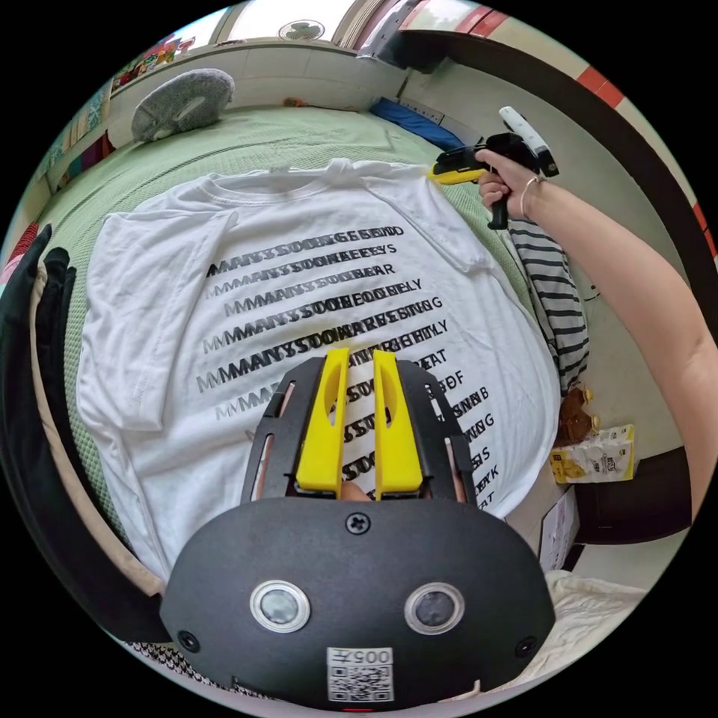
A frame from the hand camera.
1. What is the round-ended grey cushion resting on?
the green bed cover
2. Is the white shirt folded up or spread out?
spread out
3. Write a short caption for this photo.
A person works with hand-held grippers over a white printed T-shirt on a bed.
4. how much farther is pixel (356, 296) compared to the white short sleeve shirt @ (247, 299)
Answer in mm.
roughly 38 mm
